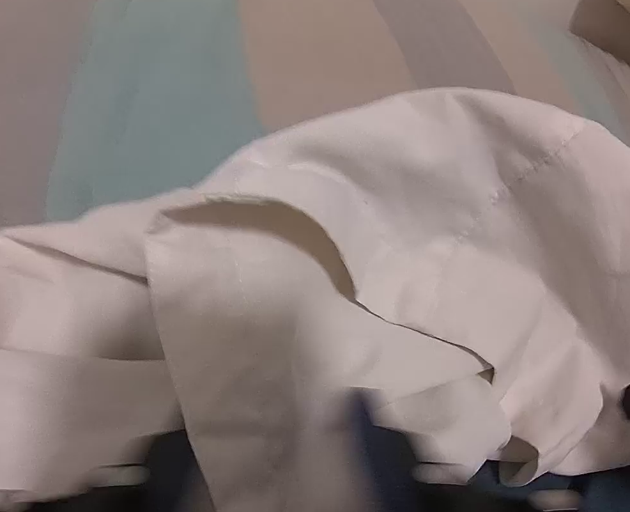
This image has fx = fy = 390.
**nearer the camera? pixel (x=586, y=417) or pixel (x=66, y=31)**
Pixel (x=586, y=417).

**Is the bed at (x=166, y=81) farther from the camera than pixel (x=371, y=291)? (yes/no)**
Yes.

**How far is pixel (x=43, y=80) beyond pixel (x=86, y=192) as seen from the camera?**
~3.4 centimetres.

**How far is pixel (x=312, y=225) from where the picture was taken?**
~13.2 centimetres.

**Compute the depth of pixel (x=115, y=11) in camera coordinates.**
~27.6 centimetres.

